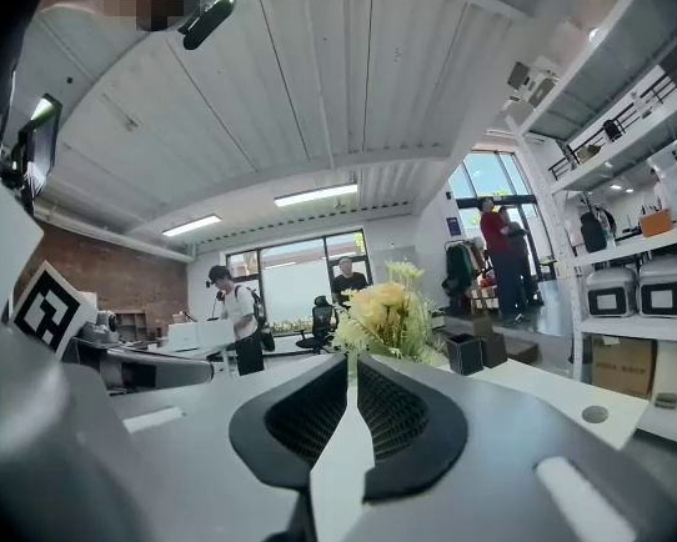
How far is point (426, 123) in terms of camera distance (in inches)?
67.86

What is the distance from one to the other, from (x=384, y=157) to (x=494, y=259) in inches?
79.37

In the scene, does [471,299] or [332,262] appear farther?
[332,262]

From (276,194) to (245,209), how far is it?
2.391 feet

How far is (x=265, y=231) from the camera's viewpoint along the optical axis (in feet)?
13.551

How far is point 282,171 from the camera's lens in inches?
87.45

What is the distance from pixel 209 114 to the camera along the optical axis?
1.256 m

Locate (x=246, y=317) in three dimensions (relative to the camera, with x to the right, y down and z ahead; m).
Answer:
(-1.004, 0.516, 1.953)

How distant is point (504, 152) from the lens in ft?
13.399

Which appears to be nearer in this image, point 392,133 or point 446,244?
point 392,133

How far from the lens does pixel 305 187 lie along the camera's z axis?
9.392 ft

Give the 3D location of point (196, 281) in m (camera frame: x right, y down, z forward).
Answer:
(-3.598, 0.305, 4.226)

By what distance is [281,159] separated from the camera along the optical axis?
6.967 ft

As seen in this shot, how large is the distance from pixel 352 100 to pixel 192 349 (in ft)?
9.368

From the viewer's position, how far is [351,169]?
7.345 ft

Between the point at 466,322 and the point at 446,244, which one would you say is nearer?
the point at 466,322

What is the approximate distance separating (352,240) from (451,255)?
7.172 ft

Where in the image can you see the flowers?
[381,315]
